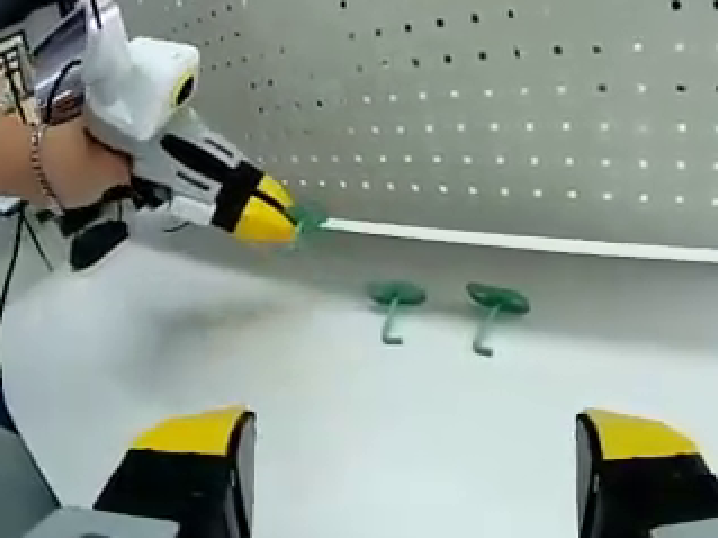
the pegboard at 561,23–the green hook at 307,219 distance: 0.23 meters
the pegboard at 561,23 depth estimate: 0.24 meters
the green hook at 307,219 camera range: 0.36 meters
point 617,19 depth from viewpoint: 0.22 meters
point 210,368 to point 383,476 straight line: 0.17 meters
